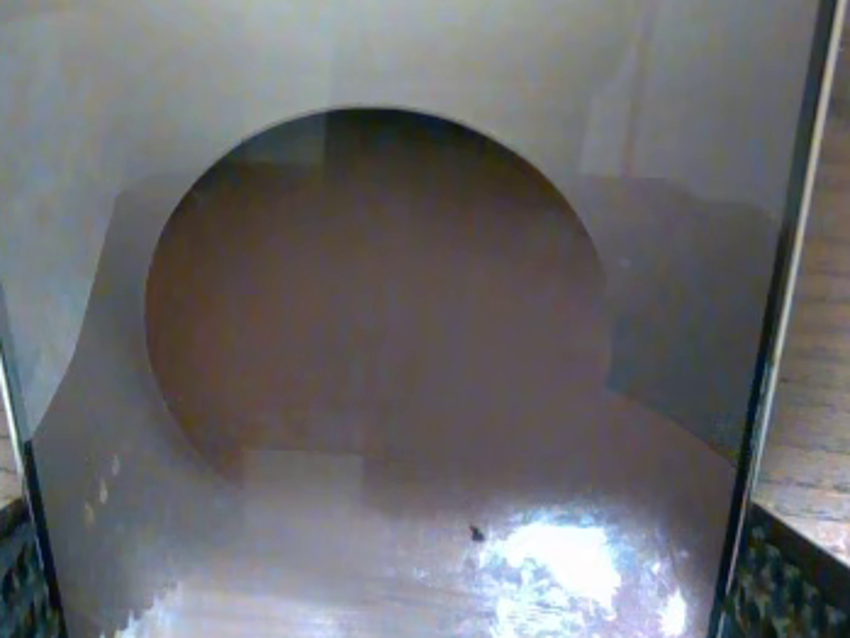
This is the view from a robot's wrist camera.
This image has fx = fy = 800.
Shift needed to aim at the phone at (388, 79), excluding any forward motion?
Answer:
left 0.0 in, then up 2.2 in
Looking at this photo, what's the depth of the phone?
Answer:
2.9 in
